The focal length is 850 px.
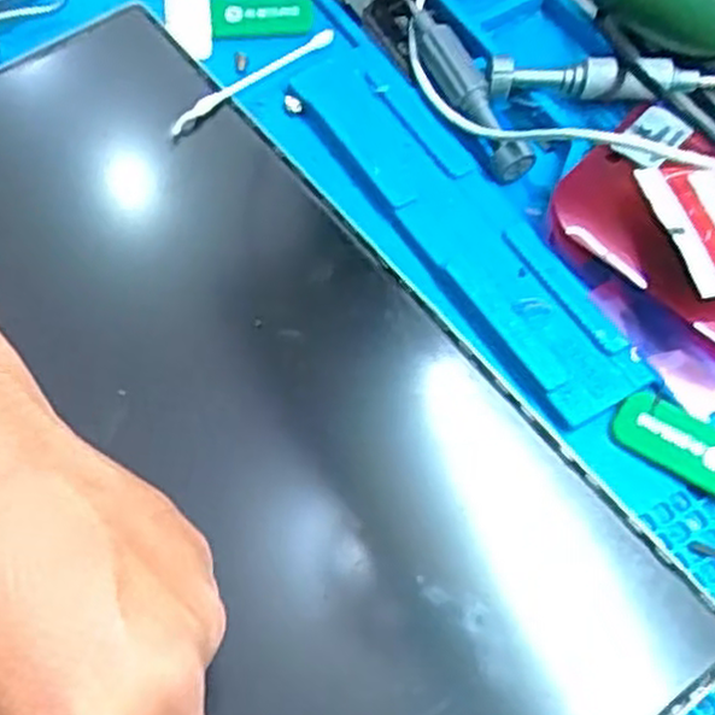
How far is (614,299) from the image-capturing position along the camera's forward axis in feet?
1.128

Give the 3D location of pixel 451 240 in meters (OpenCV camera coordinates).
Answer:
(0.034, -0.044, 0.348)

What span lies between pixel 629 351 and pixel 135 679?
0.232 m

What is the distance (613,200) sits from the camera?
35.0cm

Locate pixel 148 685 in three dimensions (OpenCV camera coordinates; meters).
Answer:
(-0.044, 0.070, 0.168)

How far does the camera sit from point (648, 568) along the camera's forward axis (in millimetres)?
297

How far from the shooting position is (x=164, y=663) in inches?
6.83

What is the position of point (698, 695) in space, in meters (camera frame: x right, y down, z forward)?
(0.107, 0.109, 0.279)

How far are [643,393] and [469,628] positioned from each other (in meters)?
0.112

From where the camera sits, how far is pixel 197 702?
0.581ft

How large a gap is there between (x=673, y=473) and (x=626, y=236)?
90 mm

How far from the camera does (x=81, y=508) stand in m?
0.190

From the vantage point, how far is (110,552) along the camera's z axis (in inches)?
7.28

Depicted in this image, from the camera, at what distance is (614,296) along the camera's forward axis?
1.128ft

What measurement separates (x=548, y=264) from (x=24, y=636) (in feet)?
0.823

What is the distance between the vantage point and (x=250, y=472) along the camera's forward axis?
795 mm
